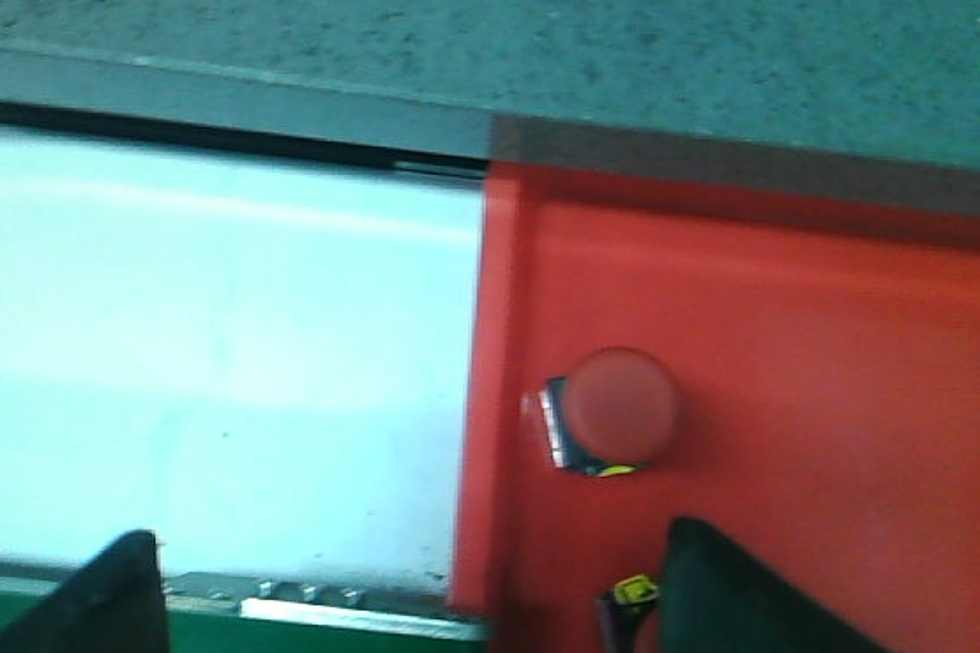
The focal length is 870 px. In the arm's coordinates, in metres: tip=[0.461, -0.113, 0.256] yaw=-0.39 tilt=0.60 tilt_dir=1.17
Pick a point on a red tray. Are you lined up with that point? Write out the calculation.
Red tray: at (813, 325)
Where the gripper would land if it went straight down: (427, 574)
Offset right in the picture ≈ 0.160 m
Offset up in the picture ≈ 0.096 m
Picture right, in the arm's axes = (cos(yaw), sin(yaw)) = (cos(-0.39), sin(-0.39)) = (0.925, -0.380)
Picture up, in the arm's axes = (-sin(yaw), cos(yaw)) = (0.380, 0.925)
Move = offset right × picture right + offset up × picture up = 0.160 × (0.925, -0.380) + 0.096 × (0.380, 0.925) = (0.184, 0.028) m
Target = tip + move = (0.461, -0.113) + (0.184, 0.028) = (0.645, -0.085) m
Length of the move = √(0.184² + 0.028²) = 0.186 m
Lined up (within 0.02 m)? 0.186 ≥ 0.02, so no
